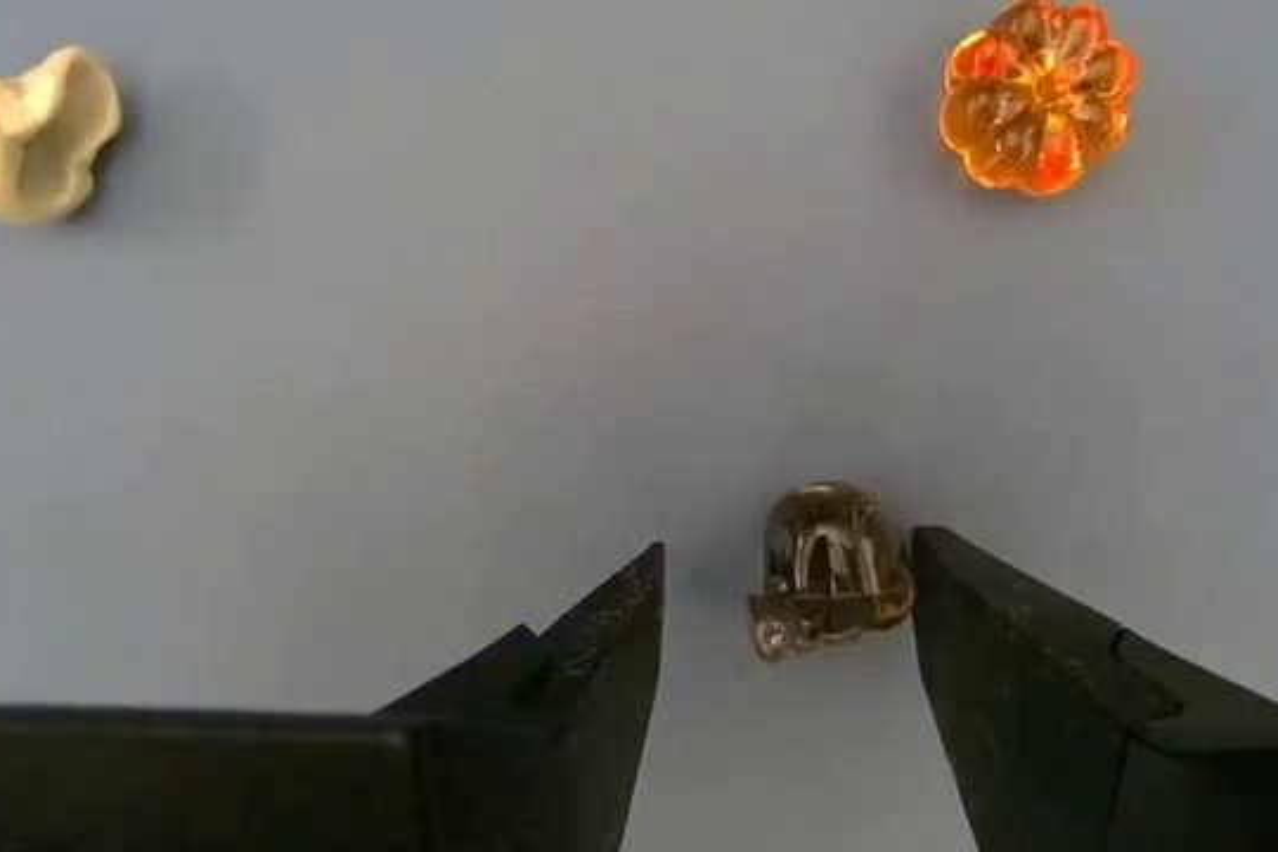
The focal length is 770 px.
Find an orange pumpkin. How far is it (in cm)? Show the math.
Position in the image: (1040, 95)
Edges: (942, 85), (1130, 110)
Span in the image = √((1130 − 942)² + (110 − 85)²) = 190 px
Actual span ≈ 2.3 cm
Depth = focal length × actual span ÷ span in the image = 770 × 2.3 ÷ 190 = 9.3 cm
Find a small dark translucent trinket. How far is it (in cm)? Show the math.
Position in the image: (829, 569)
Edges: (799, 489), (841, 639)
Span in the image = √((841 − 799)² + (639 − 489)²) = 156 px
Actual span ≈ 2.1 cm
Depth = focal length × actual span ÷ span in the image = 770 × 2.1 ÷ 156 = 10.4 cm
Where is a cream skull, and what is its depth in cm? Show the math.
Position in the image: (31, 138)
Edges: (28, 69), (28, 223)
Span in the image = 223 − 69 = 154 px
Actual span ≈ 1.9 cm
Depth = focal length × actual span ÷ span in the image = 770 × 1.9 ÷ 154 = 9.5 cm
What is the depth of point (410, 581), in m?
0.110
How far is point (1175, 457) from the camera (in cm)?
10.6
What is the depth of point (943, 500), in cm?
10.7
